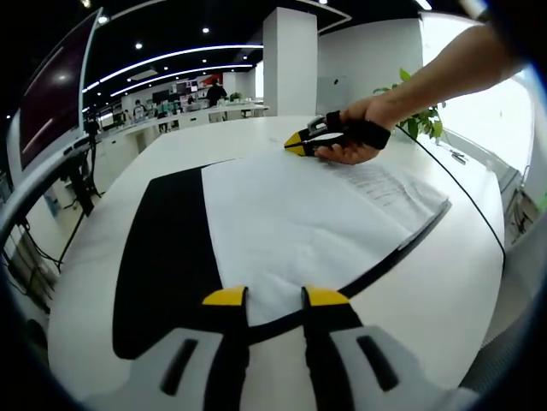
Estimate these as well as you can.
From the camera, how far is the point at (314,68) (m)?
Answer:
about 2.307 m
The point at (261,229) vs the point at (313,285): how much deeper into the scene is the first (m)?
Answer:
about 0.054 m
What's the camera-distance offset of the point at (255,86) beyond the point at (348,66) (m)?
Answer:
about 3.144 m
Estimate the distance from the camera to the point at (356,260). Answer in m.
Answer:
about 0.139 m
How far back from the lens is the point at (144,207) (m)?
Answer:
about 0.216 m
